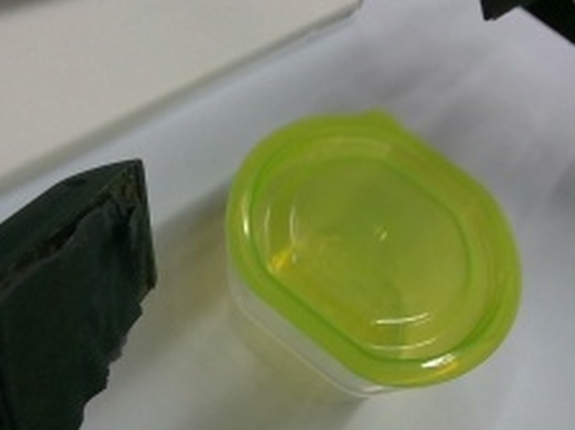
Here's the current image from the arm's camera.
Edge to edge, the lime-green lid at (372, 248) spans 10.2 centimetres.
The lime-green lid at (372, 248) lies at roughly 20.0 centimetres from the camera.
